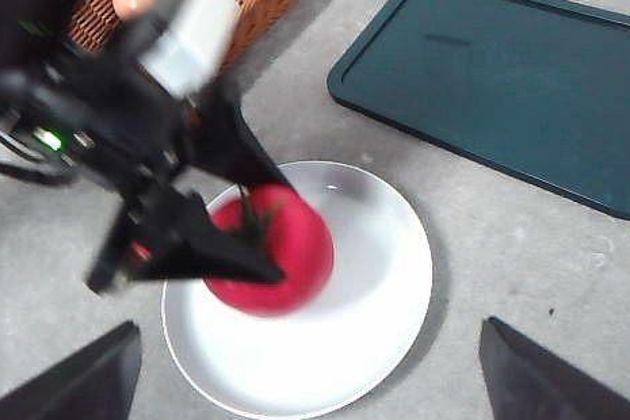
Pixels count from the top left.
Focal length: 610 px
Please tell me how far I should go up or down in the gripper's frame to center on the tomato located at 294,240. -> down 3.1 in
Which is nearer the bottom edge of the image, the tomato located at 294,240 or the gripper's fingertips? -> the gripper's fingertips
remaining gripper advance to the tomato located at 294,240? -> 8.3 in
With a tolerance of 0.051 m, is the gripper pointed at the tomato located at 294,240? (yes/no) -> no
